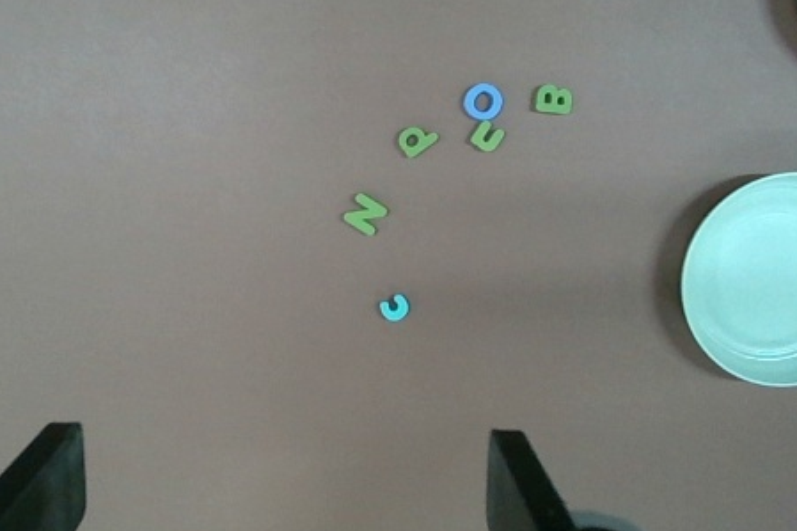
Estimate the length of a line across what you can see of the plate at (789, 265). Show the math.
Actual span ≈ 19.6 cm
Edges: (787, 173), (787, 384)
Apparent span = 384 - 173 = 211 px
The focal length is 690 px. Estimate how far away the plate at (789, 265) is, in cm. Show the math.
Depth = focal length * actual span / apparent span = 690 * 19.6 / 211 = 64.1 cm
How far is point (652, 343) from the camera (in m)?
0.652
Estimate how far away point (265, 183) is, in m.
0.635
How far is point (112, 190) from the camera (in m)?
0.635
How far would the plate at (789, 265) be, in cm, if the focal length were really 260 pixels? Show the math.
Depth = focal length * actual span / apparent span = 260 * 19.6 / 211 = 24.2 cm
